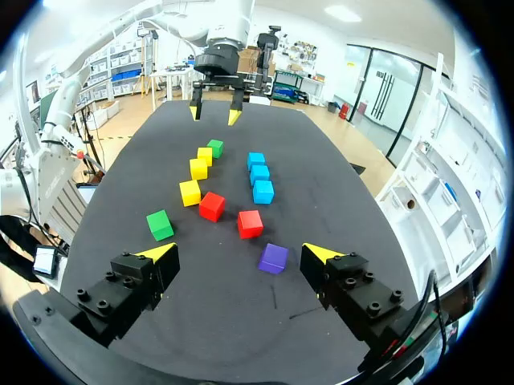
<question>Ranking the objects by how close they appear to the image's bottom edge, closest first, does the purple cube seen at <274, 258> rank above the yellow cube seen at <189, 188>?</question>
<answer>yes</answer>
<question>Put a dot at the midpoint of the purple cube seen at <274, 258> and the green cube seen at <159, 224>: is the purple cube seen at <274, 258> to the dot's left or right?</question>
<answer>right</answer>
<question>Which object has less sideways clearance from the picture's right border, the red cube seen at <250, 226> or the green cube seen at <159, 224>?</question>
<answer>the red cube</answer>
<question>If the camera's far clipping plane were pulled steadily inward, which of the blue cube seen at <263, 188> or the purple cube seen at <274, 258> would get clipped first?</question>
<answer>the blue cube</answer>
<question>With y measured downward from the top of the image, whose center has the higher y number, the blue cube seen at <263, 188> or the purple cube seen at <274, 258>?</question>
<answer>the purple cube</answer>
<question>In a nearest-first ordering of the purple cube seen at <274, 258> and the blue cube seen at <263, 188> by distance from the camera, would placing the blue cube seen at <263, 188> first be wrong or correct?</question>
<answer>wrong</answer>
